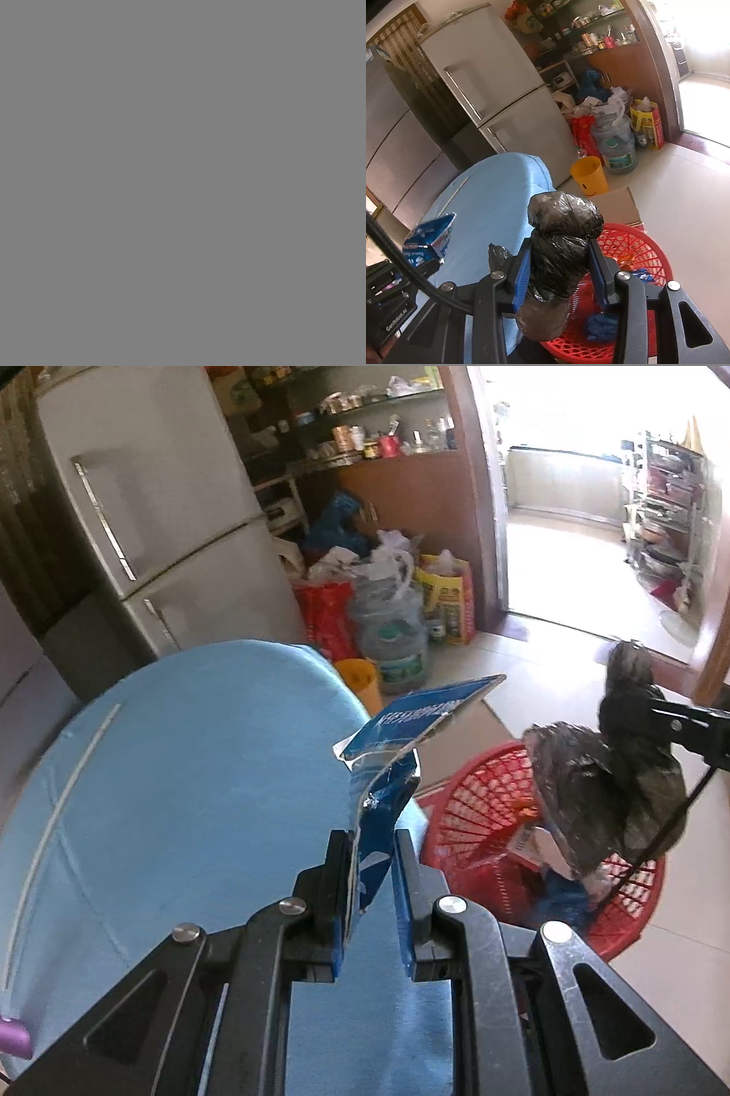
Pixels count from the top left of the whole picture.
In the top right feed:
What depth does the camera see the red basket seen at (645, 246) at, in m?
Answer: Somewhere near 0.234 meters.
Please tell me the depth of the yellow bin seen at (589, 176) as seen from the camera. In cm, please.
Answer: Approximately 94.3 centimeters.
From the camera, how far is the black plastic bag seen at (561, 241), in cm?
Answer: I'd say 10.4 centimeters.
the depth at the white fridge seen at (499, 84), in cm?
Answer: Looks like 87.8 centimeters.
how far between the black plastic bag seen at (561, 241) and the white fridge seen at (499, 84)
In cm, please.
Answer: Approximately 103.6 centimeters.
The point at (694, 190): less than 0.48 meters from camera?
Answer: Nope.
